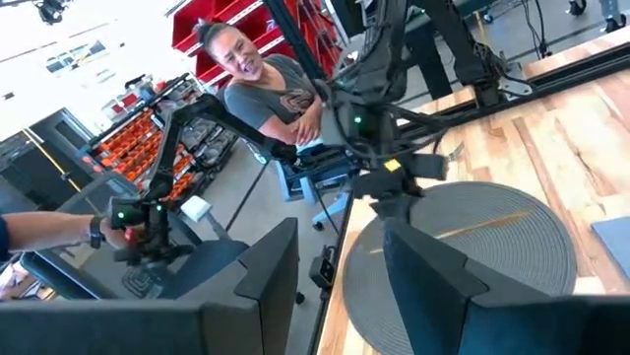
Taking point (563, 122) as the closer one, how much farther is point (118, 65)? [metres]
3.56
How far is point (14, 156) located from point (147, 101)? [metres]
1.35
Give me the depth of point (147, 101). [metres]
3.17
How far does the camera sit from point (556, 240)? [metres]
0.46
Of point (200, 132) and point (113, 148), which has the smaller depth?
point (113, 148)
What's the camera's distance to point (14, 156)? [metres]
3.04
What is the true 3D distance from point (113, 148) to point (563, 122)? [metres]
3.26
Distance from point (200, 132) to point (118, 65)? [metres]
1.34
